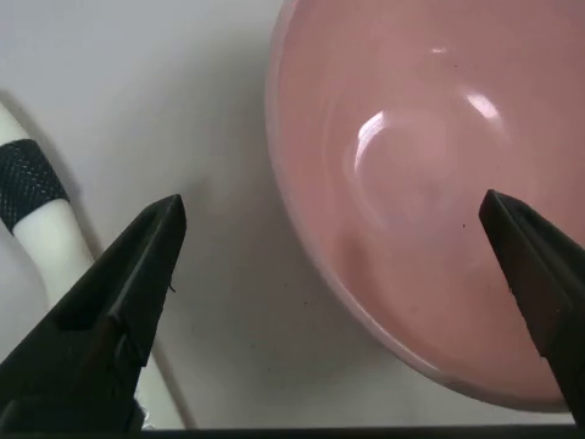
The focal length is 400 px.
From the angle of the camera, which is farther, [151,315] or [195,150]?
[195,150]

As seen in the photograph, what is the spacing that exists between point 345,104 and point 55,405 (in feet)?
0.41

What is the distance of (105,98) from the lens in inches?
6.38

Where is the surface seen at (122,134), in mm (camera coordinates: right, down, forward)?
(-68, -34, 160)

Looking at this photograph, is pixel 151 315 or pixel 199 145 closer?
pixel 151 315

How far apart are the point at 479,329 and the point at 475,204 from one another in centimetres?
5.4

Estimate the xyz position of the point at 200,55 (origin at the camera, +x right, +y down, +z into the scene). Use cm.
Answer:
(-4.0, -7.1, 17.2)

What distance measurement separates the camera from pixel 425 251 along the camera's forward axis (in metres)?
0.15

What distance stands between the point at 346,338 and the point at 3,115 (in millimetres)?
156

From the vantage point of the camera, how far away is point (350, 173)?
5.94 inches

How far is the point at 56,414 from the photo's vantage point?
64 mm

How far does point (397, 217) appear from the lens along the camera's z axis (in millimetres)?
154

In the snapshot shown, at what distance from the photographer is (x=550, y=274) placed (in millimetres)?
88

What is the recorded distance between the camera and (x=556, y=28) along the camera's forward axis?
0.14m

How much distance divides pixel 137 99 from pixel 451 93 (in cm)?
12.8

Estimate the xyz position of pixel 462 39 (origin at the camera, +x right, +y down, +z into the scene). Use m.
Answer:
(0.066, -0.069, 0.151)

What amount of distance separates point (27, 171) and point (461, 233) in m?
0.16

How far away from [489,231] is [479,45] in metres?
0.08

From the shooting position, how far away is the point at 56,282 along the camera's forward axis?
0.14 meters

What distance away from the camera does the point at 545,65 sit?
14.5 cm
